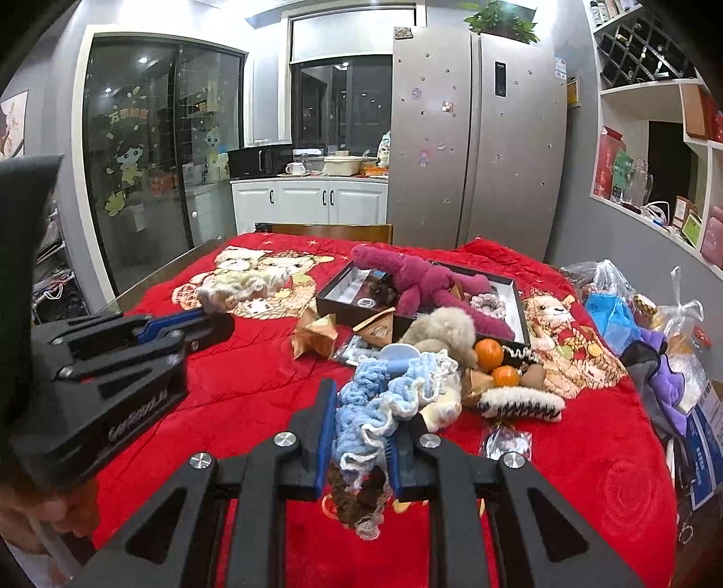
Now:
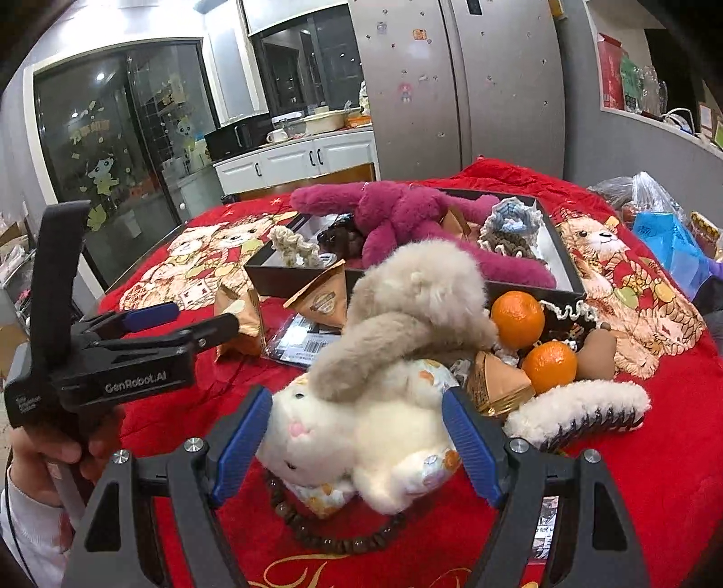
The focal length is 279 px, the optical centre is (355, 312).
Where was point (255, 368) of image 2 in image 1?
[327, 365]
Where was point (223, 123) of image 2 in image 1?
[247, 143]
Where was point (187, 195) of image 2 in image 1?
[200, 204]
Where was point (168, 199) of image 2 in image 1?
[183, 203]
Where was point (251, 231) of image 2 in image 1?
[297, 265]
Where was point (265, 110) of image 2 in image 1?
[289, 140]
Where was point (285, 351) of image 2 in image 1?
[349, 358]
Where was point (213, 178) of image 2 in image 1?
[226, 194]
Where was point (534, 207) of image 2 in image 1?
[511, 286]
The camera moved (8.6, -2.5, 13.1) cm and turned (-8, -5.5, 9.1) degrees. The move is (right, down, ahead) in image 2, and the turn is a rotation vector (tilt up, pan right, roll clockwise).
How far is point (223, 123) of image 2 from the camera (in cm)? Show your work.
Same point in image 1: (247, 143)
Lens distortion: too large to triangulate
Depth by eye ≈ 172.7 cm
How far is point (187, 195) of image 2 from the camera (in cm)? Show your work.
Same point in image 1: (200, 204)
Lens distortion: too large to triangulate
Depth by eye ≈ 166.0 cm
